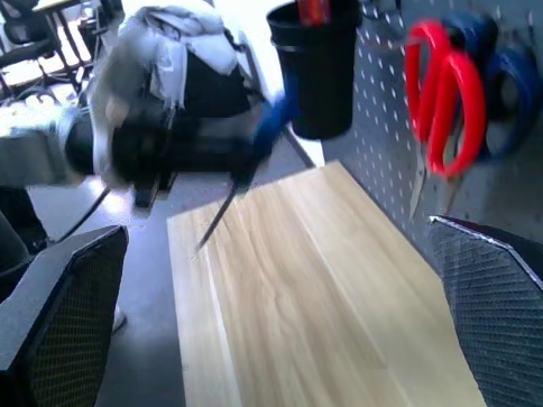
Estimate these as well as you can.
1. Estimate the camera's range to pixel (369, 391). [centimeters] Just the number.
39.2
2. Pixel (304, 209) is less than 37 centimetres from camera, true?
No
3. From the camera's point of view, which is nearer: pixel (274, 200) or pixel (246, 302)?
pixel (246, 302)
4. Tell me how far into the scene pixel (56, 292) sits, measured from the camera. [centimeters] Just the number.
6.6
